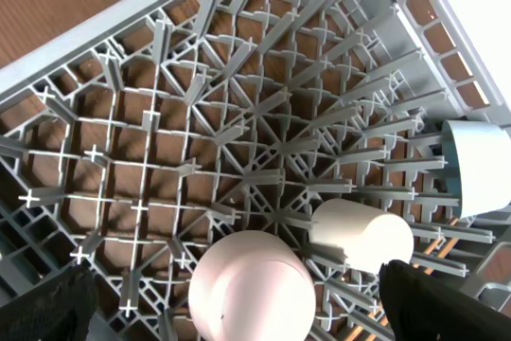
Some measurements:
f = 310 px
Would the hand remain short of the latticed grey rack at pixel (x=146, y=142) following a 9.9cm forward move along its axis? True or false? True
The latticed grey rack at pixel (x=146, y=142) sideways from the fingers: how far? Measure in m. Left 0.092m
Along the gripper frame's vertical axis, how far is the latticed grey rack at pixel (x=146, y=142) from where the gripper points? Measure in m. Down 0.043m
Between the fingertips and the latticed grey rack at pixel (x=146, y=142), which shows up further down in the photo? The fingertips
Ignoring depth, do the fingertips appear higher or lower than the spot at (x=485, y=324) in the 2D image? Higher
